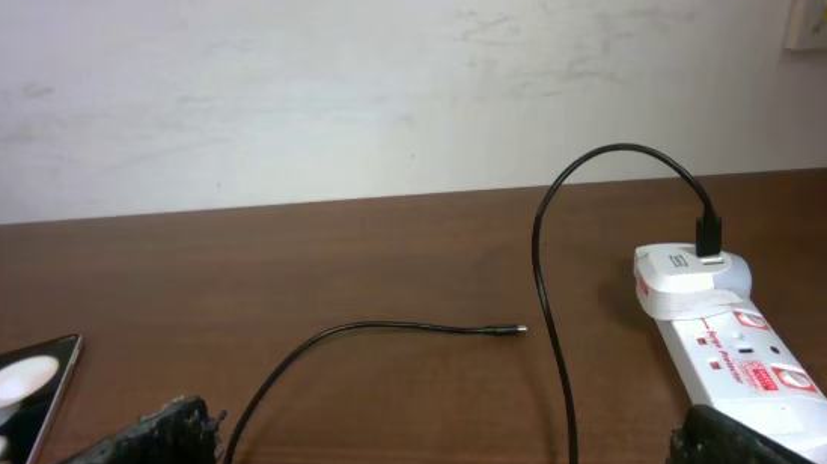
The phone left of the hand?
Yes.
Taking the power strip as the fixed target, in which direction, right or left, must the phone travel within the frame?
Right.
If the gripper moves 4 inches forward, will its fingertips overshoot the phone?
No.
